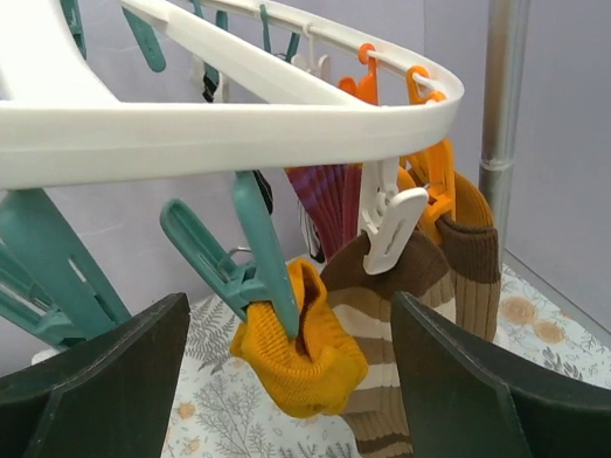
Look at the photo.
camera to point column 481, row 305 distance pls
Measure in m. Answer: 0.222 m
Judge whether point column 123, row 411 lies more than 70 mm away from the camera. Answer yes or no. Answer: yes
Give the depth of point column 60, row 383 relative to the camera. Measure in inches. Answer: 2.9 in
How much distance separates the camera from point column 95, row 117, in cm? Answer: 8.7 cm
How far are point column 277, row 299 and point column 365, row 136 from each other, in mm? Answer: 55 mm
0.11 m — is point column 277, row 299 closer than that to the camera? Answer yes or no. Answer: no
